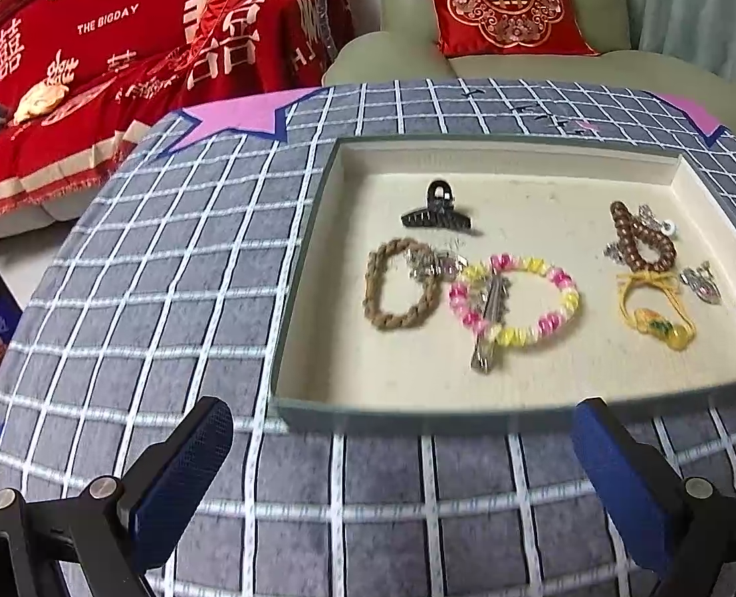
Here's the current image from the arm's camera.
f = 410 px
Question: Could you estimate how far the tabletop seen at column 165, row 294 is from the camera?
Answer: 250 millimetres

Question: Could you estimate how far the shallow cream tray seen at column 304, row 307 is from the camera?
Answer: 204 millimetres

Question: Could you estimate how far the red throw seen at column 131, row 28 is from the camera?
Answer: 1089 millimetres

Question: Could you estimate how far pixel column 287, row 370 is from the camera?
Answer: 175 millimetres

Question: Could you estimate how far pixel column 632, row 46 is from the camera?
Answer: 948 millimetres

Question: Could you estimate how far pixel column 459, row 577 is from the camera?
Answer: 134 millimetres

